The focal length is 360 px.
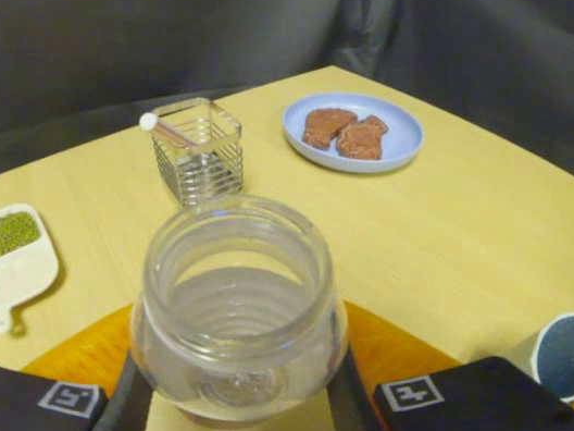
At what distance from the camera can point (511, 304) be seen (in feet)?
0.90

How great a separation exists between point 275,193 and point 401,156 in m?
0.17

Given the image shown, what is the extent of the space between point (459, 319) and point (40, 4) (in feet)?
2.19

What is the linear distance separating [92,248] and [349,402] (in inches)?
11.35

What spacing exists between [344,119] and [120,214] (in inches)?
13.41

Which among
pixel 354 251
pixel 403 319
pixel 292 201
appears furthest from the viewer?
pixel 292 201

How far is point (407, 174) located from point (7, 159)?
608mm

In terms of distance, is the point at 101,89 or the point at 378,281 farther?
the point at 101,89

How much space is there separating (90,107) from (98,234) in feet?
1.05

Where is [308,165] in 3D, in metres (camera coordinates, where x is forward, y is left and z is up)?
(0.430, -0.026, 0.068)

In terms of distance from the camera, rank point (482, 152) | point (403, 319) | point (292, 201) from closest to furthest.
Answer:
point (403, 319) < point (292, 201) < point (482, 152)

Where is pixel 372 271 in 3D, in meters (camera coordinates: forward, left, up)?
(0.314, -0.077, -0.059)

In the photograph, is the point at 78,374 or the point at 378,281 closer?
the point at 78,374

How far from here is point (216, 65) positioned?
1.981 ft

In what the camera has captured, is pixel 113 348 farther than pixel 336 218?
No

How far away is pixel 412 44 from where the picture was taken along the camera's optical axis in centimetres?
98.5

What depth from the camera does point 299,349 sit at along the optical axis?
0.316 feet

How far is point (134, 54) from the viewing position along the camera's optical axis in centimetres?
48.6

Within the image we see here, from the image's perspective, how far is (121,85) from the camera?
507 mm

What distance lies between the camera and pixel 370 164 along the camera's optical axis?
40.8 centimetres

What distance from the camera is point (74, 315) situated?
0.24 metres

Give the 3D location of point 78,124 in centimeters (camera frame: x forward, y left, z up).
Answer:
(50.0, 34.4, 16.3)

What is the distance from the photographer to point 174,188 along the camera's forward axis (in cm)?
32.0
